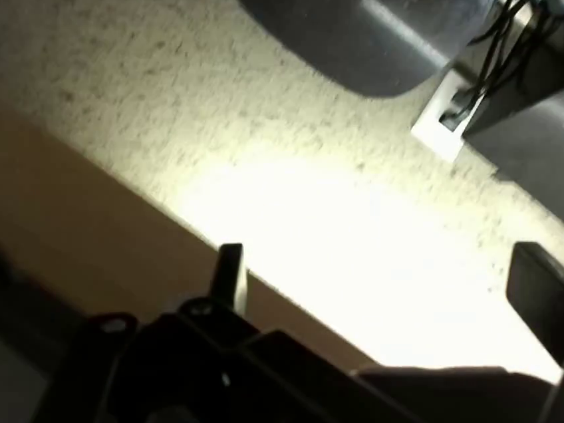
Prompt: What's the range from the camera to pixel <257, 145>?
Response: 56.9 cm

Prompt: Let me know the depth of pixel <33, 4>.
Response: 55.8 cm

Prompt: Which is further into the scene, pixel <112, 148> or pixel <453, 147>?
Response: pixel <453, 147>

Prompt: Pixel <33, 4> to pixel <453, 147>, how far?
Response: 53.2 cm

Prompt: Camera distance of pixel <44, 124>?
Response: 53.9 cm

Prompt: How much distance separates the camera from pixel <453, 110>?
Response: 63.9 cm

Prompt: Say the depth of pixel <314, 145>.
Response: 58.3 cm

